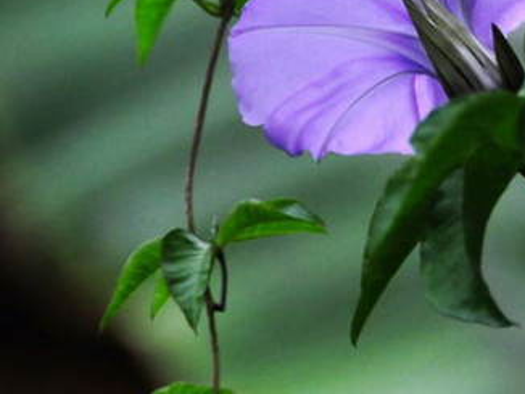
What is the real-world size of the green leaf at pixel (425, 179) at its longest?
Measured end to end, the green leaf at pixel (425, 179) is approximately 0.046 m.
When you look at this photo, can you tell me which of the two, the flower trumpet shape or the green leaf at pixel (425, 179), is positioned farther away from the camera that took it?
From the camera's viewpoint, the farther of the flower trumpet shape and the green leaf at pixel (425, 179) is the flower trumpet shape.
